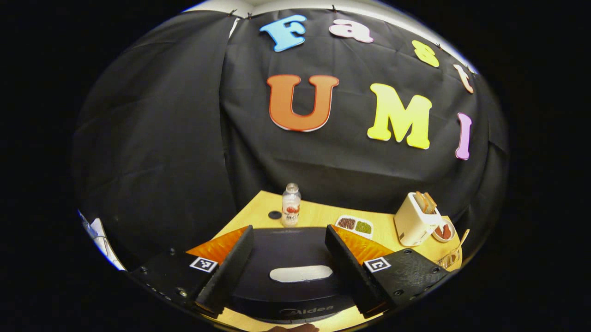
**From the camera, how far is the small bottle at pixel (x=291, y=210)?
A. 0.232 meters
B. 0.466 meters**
B

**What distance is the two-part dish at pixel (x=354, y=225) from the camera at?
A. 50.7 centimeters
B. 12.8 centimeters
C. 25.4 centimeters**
A

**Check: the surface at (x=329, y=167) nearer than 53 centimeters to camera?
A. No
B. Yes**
A

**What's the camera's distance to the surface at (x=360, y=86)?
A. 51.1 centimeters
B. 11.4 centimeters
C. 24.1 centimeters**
A

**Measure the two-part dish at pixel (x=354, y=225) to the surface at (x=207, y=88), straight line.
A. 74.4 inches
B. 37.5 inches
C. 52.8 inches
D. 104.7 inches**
B

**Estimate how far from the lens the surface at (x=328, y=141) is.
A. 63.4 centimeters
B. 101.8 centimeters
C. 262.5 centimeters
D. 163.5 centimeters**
A

